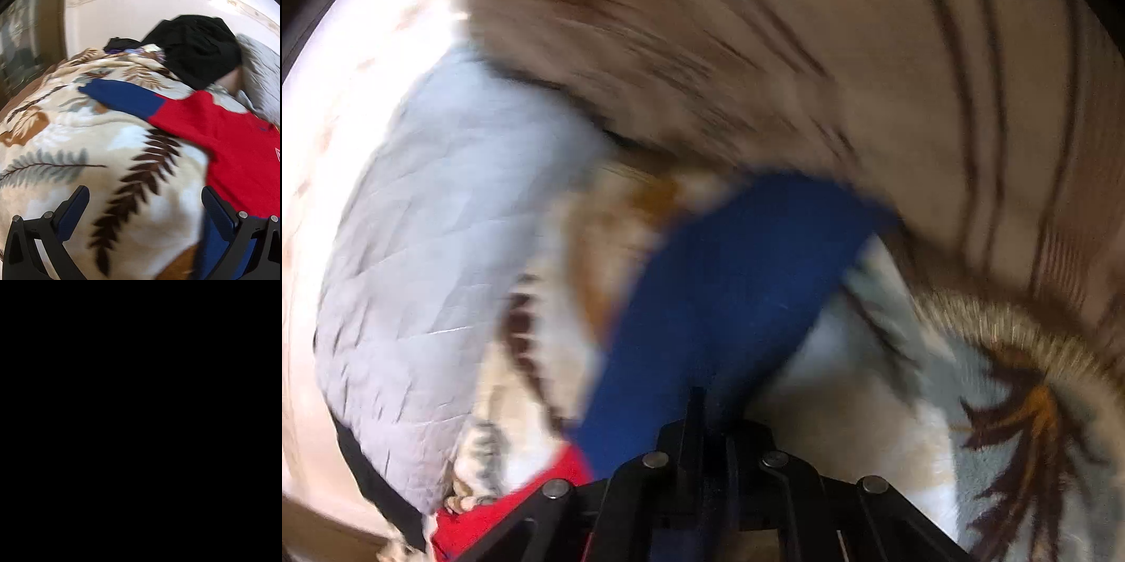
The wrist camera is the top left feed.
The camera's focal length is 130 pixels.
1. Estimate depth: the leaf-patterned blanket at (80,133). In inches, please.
8.0 inches
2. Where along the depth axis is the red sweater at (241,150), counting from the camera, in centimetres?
19.6 centimetres
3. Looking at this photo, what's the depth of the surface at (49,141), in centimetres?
18.6 centimetres
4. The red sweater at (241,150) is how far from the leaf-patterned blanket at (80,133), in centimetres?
29.3 centimetres
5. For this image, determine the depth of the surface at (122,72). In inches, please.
14.9 inches
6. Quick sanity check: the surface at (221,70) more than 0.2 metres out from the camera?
yes
